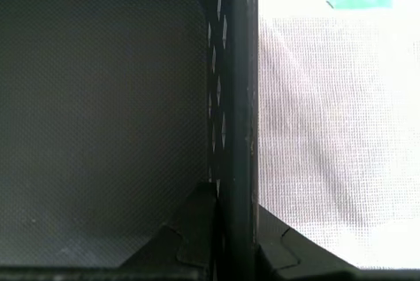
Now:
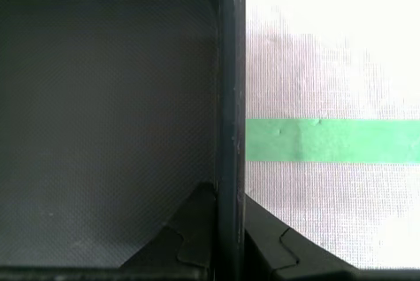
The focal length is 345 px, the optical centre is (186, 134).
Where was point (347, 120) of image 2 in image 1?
out of view
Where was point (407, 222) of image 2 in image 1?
out of view
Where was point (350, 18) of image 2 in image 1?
out of view
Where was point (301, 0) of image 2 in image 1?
out of view
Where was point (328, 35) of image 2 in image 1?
out of view
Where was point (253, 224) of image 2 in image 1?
on the gripper
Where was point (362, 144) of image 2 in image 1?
out of view
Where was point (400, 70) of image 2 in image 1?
out of view
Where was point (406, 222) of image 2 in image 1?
out of view
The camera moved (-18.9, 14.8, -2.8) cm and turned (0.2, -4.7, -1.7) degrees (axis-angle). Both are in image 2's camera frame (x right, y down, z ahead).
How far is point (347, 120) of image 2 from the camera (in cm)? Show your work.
Same point in image 1: out of view, so can't triangulate
Estimated depth ≈ 14.6 cm
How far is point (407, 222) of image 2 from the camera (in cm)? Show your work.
Same point in image 1: out of view, so can't triangulate
Estimated depth ≈ 14.1 cm
